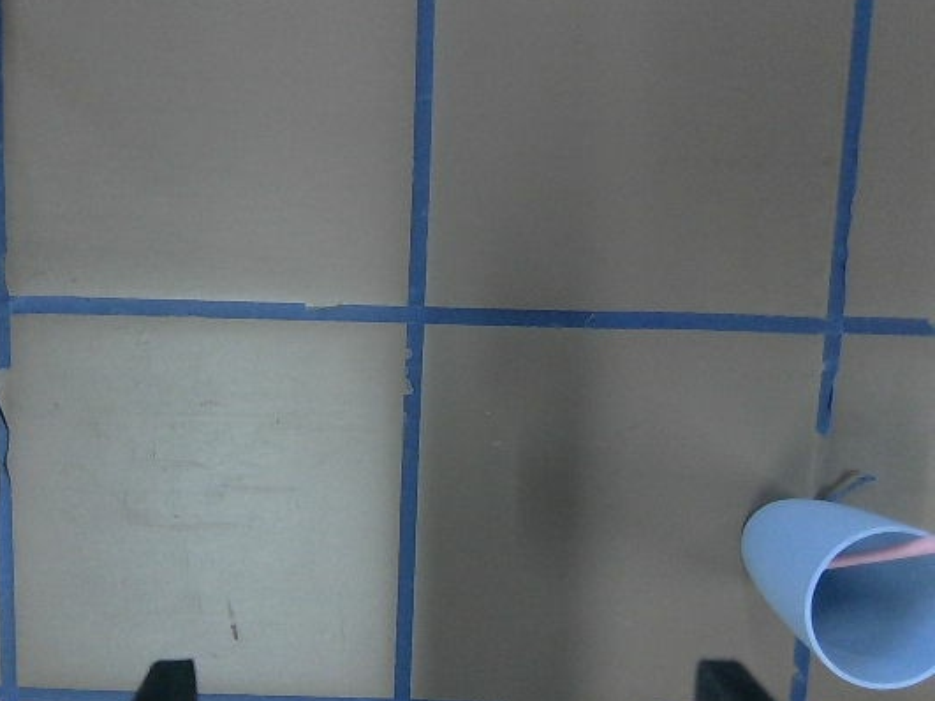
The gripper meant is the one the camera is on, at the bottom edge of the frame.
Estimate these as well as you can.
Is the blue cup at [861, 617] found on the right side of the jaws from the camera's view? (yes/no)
yes

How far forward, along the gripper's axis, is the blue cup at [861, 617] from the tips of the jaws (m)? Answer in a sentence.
Ignoring sideways offset, the blue cup at [861, 617] is ahead of the fingertips along the tool axis by 0.267 meters.

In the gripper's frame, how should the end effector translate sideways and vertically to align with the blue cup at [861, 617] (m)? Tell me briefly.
You'd move 0.248 meters right and 0.095 meters down.

